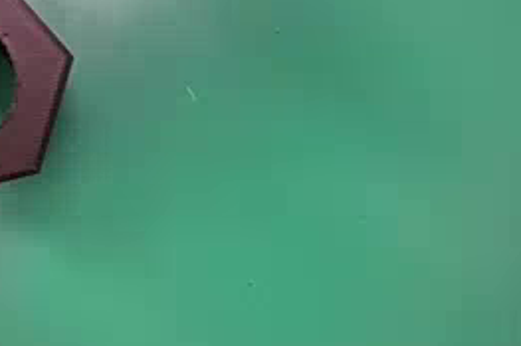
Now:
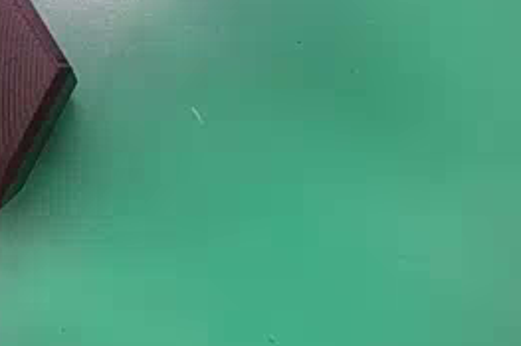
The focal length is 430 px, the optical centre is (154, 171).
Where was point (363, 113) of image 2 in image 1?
[331, 94]
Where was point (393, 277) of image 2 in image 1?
[353, 234]
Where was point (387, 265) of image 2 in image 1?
[348, 224]
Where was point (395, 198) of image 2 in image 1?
[356, 167]
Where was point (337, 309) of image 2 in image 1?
[305, 259]
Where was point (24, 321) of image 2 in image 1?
[45, 263]
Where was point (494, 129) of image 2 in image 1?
[441, 110]
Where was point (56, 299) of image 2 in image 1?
[71, 246]
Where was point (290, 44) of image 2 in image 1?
[270, 34]
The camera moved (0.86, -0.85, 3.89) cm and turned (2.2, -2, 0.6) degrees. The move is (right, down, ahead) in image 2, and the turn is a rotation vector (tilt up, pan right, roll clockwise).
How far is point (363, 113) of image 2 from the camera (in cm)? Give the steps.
In image 1: (331, 94)
Lens distortion: small
Without the rotation = (331, 94) rotated by (-2.2, 2, -0.6) degrees = (347, 108)
Disparity in x = 347 − 363 = -16 px
Pixels from centre = 347 − 154 = 193 px
Depth = (focal length × move right − pixels from centre × move ahead) ÷ disparity = (430 × 0.86 − 193 × 3.89) ÷ (-16) = (369.8 − 750.77) ÷ (-16) = -380.97 ÷ (-16) = 23.8 cm
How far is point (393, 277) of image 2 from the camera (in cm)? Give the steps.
In image 1: (353, 234)
Lens distortion: small
Without the rotation = (353, 234) rotated by (-2.2, 2, -0.6) degrees = (374, 250)
Disparity in y = 250 − 277 = -27 px
Pixels from centre = 250 − 171 = 79 px
Depth = (focal length × move down − pixels from centre × move ahead) ÷ disparity = (430 × (-0.85) − 79 × 3.89) ÷ (-27) = (-365.5 − 307.31) ÷ (-27) = -672.81 ÷ (-27) = 24.9 cm
